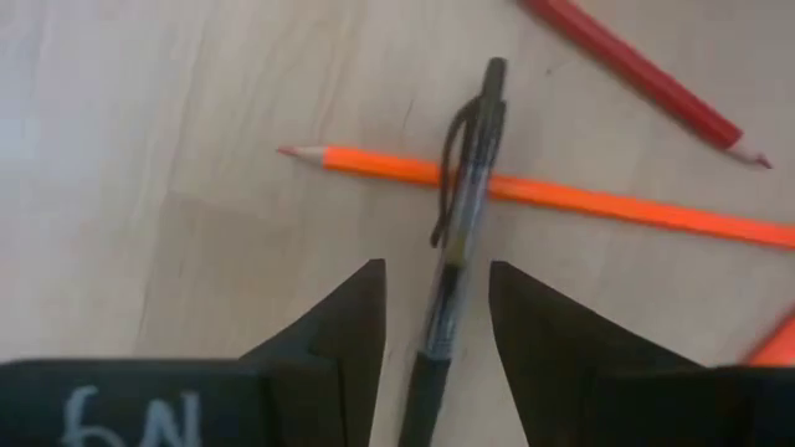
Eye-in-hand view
- Should the orange pencil at pixel (596, 198) go left or right, in this view, to end up in line with the gripper?
= left
- Judging by the photo, is the orange pencil at pixel (596, 198) more to the left or more to the right than the black pen at pixel (462, 198)?
= right
- Down or up in the image: which way moves the gripper away from the orange pencil at pixel (596, 198)?
= down
- For the gripper to reach the black pen at pixel (462, 198), is the correct image-space direction down or up?
= up
